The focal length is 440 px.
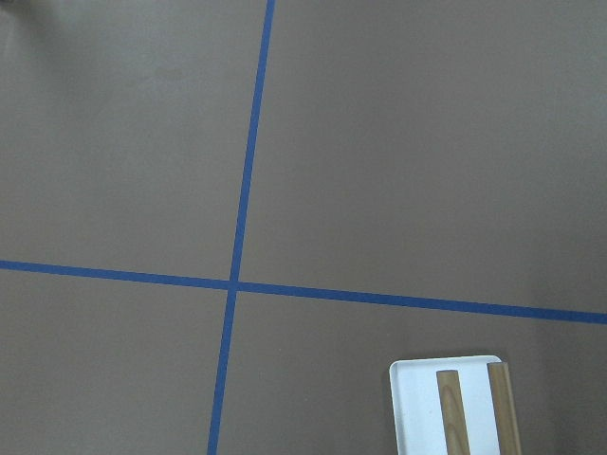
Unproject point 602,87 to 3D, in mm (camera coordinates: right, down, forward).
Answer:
(314, -150, 461)

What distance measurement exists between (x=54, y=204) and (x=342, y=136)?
0.353 meters

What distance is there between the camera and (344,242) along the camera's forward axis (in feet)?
1.534

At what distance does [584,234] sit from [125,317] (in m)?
0.484

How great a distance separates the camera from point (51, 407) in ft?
1.565

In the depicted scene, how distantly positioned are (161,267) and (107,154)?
0.528 ft

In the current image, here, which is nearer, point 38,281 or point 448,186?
point 448,186

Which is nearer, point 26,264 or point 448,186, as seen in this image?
point 448,186

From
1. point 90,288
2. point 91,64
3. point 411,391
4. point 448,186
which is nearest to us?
point 411,391

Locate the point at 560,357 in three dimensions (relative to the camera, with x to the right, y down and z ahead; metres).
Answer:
(0.241, 0.120, 0.414)

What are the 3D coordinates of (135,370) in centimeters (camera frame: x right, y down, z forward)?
(-18.1, 15.0, 47.2)

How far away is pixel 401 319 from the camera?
0.442m

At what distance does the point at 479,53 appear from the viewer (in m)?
0.490

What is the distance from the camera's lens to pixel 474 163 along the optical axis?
46.5cm

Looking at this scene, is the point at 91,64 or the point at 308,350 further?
the point at 91,64

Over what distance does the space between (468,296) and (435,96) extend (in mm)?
220

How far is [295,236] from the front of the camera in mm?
477

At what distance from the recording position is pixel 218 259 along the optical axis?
0.485m

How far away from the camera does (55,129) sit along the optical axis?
0.553 m

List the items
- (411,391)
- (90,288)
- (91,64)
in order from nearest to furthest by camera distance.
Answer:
(411,391)
(90,288)
(91,64)

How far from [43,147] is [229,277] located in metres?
0.298

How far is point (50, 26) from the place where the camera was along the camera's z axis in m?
0.590

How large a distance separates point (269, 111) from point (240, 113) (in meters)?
0.035
